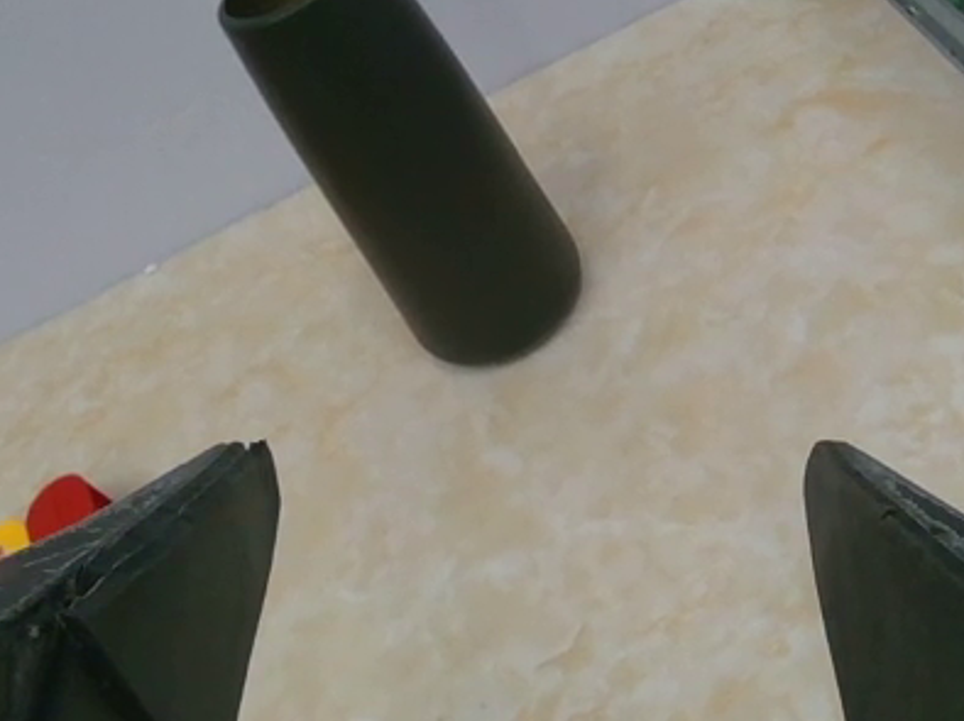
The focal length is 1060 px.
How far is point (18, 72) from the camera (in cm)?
62.5
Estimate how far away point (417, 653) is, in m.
0.459
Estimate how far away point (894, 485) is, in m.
0.122
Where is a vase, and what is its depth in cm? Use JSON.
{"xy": [360, 76], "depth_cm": 42.8}
